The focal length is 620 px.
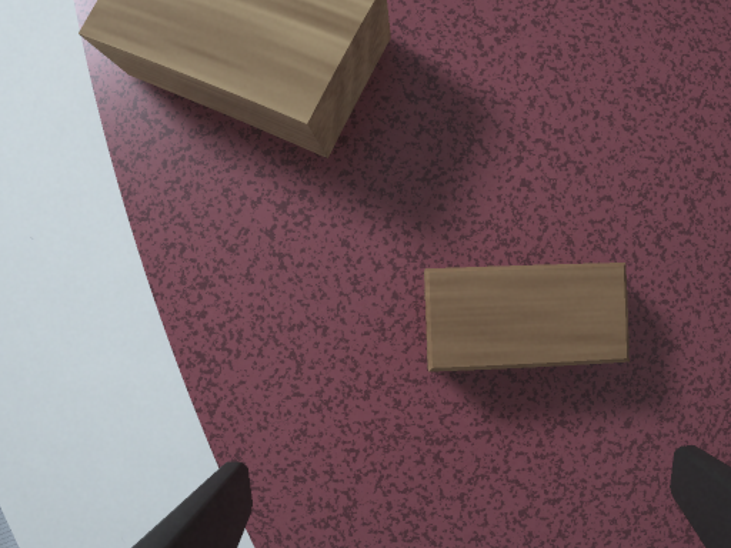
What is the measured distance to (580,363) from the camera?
0.574 ft

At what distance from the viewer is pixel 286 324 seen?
0.208 m

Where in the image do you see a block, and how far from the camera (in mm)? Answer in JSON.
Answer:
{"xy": [526, 316], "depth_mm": 177}

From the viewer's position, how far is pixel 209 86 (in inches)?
6.97

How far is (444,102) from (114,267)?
131mm

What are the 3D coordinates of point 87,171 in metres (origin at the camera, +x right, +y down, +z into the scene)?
(-0.105, -0.039, 0.219)

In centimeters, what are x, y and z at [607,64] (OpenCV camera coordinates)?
(8.5, -7.6, 20.3)

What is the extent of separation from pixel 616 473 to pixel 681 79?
0.473 ft

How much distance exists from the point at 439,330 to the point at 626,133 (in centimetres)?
9.8

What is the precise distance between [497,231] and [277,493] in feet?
0.381

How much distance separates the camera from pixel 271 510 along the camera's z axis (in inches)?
8.04

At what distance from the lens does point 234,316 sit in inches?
8.24

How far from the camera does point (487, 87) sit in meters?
0.206

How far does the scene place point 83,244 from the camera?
21.7cm

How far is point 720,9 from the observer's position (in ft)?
0.658
